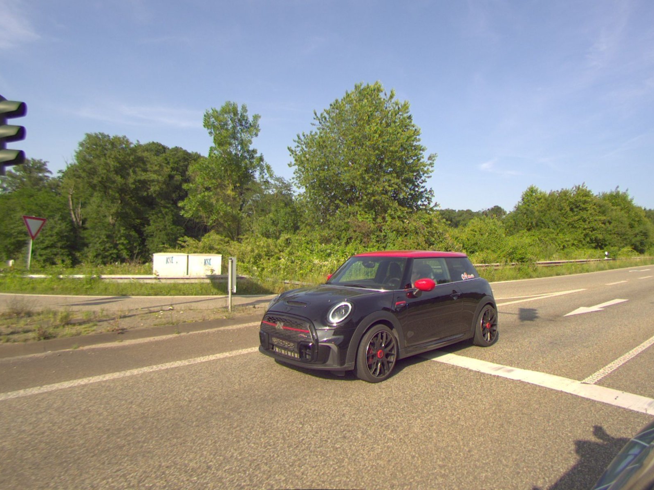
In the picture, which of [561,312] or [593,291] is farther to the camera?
[593,291]

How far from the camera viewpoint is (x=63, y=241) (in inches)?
2979

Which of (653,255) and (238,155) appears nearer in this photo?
(238,155)

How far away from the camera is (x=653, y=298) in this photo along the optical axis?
12391 mm

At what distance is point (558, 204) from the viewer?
4474cm

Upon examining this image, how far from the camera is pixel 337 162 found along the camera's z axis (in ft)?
72.3

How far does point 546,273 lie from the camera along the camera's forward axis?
2294cm

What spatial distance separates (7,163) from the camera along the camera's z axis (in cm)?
597

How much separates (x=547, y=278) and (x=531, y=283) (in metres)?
4.25

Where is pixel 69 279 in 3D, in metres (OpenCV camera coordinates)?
(-9.96, 1.28, 15.49)

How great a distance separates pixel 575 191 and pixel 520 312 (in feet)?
133

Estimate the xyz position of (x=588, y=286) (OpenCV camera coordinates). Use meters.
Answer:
(10.58, 1.63, 16.67)

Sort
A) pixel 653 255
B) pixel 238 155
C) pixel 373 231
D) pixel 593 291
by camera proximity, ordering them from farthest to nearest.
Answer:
1. pixel 653 255
2. pixel 238 155
3. pixel 373 231
4. pixel 593 291

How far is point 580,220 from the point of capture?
4242cm

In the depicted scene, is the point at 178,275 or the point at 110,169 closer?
the point at 178,275

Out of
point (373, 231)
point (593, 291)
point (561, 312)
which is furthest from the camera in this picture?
point (373, 231)

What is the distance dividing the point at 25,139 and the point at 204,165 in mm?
14426

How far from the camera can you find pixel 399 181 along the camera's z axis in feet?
68.4

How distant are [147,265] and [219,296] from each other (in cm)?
550

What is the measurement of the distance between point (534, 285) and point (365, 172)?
11.0m

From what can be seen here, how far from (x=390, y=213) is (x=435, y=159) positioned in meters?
4.88

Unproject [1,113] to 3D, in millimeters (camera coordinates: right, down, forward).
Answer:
(-4773, -1853, 5819)

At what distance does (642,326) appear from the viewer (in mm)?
7732
